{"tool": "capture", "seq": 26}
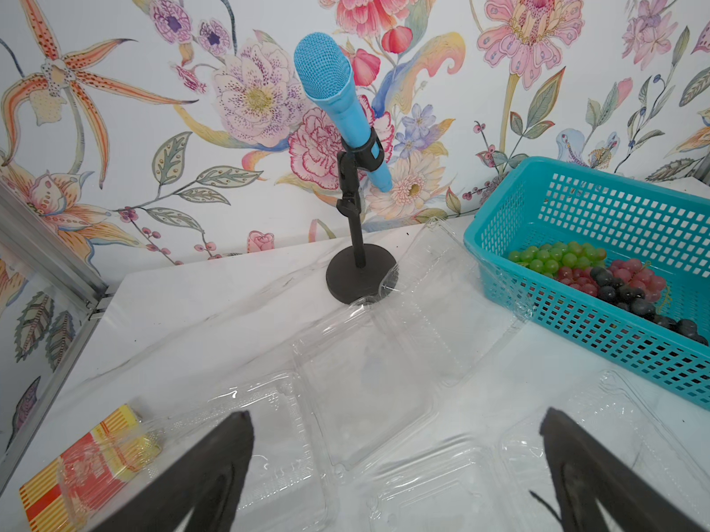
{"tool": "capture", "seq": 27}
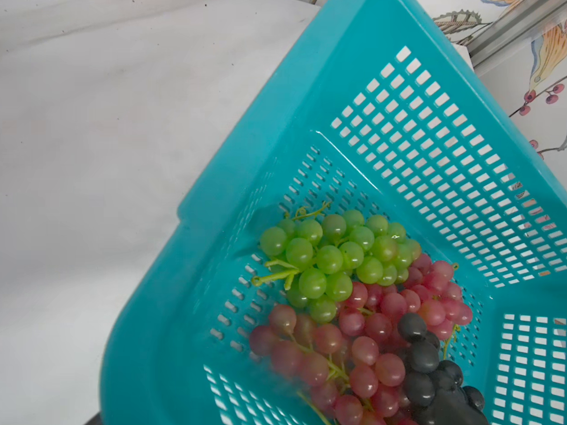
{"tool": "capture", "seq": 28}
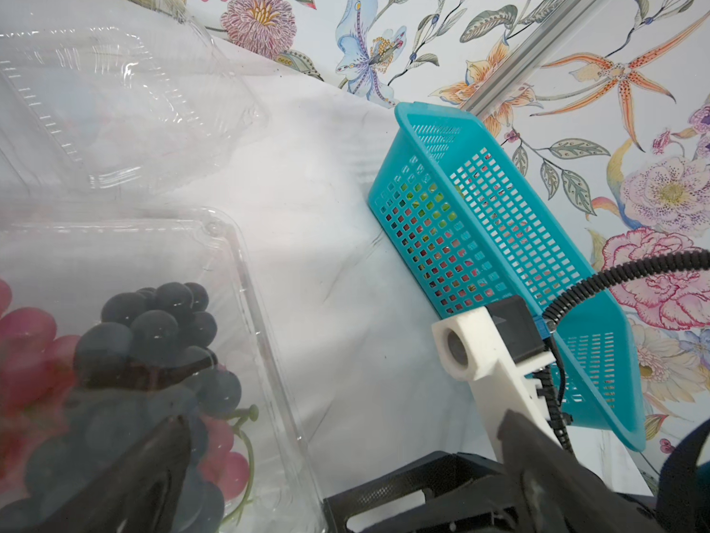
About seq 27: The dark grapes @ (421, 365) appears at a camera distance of 19.4 cm.
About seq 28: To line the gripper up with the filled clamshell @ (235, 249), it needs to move 8.6 cm left.
